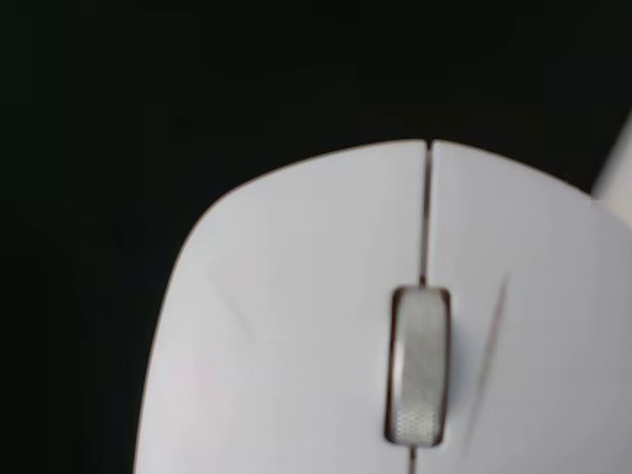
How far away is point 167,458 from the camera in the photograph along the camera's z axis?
0.088 meters

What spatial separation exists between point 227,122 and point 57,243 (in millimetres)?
50

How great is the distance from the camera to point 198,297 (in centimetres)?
9.3

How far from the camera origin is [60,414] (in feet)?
0.732

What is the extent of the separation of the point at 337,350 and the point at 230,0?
12.9 centimetres

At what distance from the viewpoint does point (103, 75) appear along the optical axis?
0.200 m

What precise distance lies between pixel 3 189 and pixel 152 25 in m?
0.052

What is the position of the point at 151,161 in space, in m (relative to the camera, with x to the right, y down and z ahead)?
(-0.037, -0.017, 0.204)

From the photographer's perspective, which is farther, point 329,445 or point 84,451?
point 84,451

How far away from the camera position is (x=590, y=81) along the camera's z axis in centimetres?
21.3

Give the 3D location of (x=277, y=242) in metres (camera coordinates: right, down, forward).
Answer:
(-0.004, 0.001, 0.092)

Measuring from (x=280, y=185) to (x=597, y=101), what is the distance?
0.465ft

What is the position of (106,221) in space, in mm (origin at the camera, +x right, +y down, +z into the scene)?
(-48, -3, 209)

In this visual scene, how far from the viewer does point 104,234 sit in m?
0.210

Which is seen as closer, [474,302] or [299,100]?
[474,302]

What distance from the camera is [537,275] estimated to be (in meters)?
0.088

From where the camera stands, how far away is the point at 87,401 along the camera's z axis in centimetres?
22.2

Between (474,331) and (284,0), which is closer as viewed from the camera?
(474,331)

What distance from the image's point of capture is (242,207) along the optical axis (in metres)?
0.096

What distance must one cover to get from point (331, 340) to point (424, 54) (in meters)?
0.136
